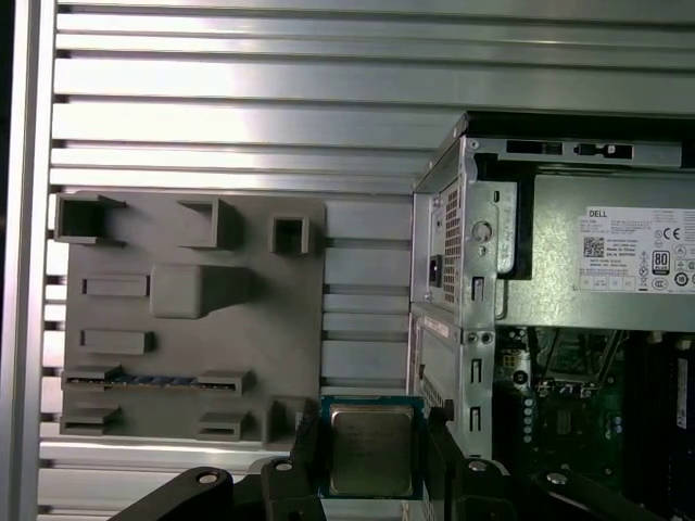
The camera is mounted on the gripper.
how far away is the cpu at pixel column 371, row 448 from the camera in this shot
15.1 cm
How far into the scene is the surface at column 104, row 84, counting from the camera?
37.7 cm
Is the surface at column 624, row 154 nearer the camera than the surface at column 34, row 253, or is it the reverse?
The surface at column 624, row 154
Compute the norm of the vector from the cpu at pixel column 371, row 448 to the surface at column 441, row 150.
17.4 cm
Now find how far the surface at column 166, row 173 is from the surface at column 579, row 296.
33.2 cm
hey which is further back, the surface at column 579, row 296 or the surface at column 166, row 173
The surface at column 166, row 173
From this vantage point, how far off is the surface at column 441, row 150?
25.4 cm
distance from the surface at column 624, row 154 to the surface at column 343, row 213?
21.6 cm
